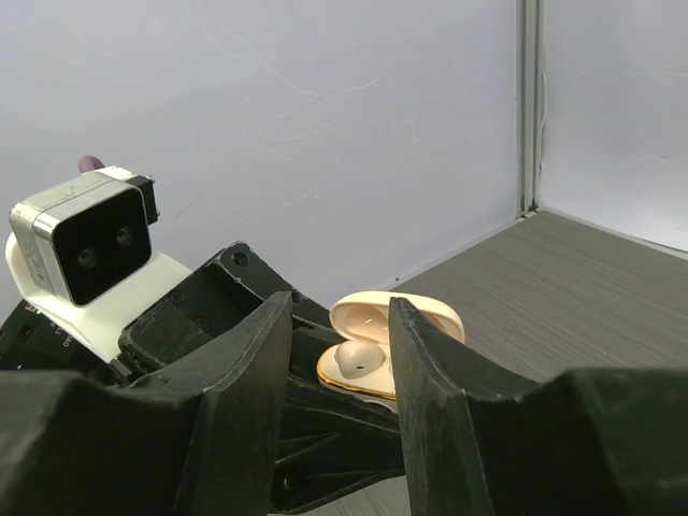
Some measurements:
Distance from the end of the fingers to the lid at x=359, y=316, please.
1.8 centimeters
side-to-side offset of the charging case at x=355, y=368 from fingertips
0.6 centimeters right
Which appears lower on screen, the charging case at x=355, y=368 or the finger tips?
the charging case at x=355, y=368
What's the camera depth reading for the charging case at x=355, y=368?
15.5 centimeters
